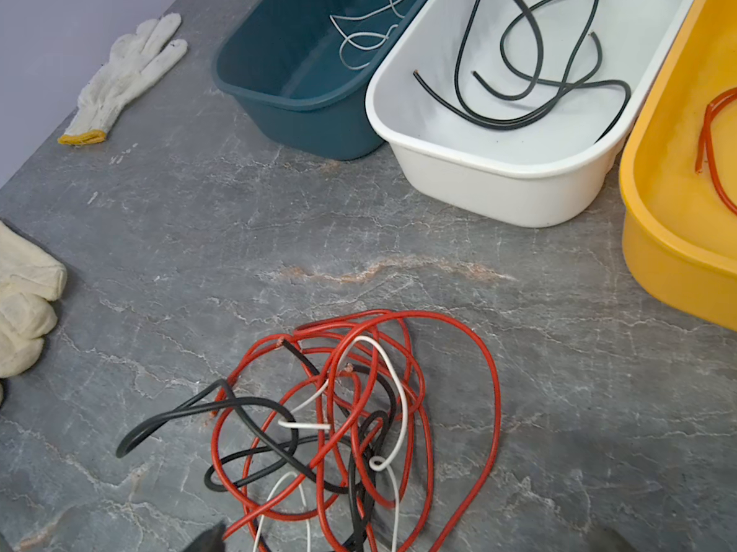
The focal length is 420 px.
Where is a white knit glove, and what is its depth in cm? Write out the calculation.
Location: (137, 64)
Opposite edges: (61, 142), (179, 16)
Span in the image = sqrt((179 - 61)^2 + (142 - 16)^2) = 173 px
True span: about 21.5 cm
Distance from the camera = focal length * true span / span in the image = 420 * 21.5 / 173 = 52.2 cm
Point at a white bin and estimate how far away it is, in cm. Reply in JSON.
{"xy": [526, 175], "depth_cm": 21.2}
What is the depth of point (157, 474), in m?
0.27
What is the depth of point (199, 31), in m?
0.52
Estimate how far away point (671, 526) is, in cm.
19.0
